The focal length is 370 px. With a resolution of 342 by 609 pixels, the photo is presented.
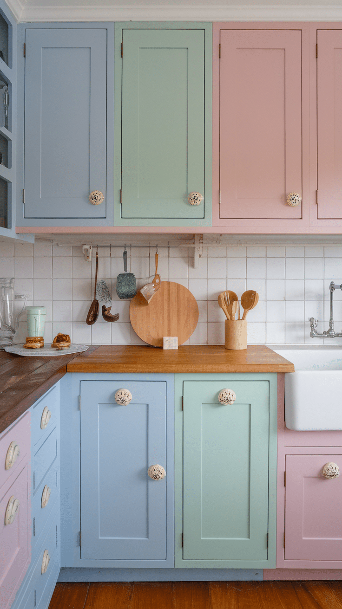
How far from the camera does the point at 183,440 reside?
1.48 m

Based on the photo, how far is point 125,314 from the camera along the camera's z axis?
6.51 ft

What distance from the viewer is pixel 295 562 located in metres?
1.48

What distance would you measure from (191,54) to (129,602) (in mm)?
2286

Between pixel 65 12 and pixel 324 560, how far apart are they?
256 centimetres

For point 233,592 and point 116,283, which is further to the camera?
point 116,283

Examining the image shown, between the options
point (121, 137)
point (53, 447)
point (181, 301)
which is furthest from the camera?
point (181, 301)

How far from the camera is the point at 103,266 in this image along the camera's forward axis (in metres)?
1.99

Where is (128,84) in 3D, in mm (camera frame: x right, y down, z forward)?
(-186, -971, 1623)

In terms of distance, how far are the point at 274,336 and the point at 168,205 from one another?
0.92 m

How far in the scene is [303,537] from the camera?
58.0 inches

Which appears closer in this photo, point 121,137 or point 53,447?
point 53,447

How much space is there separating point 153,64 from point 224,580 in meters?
2.25

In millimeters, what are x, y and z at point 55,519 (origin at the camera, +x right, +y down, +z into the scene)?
(-445, 828, 1417)

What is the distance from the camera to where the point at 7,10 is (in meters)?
1.55

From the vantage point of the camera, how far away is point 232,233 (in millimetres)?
1678

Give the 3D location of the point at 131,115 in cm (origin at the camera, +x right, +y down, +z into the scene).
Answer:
(-18, -84, 163)

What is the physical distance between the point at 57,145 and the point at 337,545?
6.71 feet

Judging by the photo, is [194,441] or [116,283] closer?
[194,441]

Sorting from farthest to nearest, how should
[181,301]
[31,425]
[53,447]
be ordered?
[181,301] > [53,447] > [31,425]

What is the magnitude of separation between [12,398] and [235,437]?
2.87 ft

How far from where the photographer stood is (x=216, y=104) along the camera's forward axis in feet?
5.35

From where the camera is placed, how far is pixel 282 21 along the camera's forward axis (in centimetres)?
163
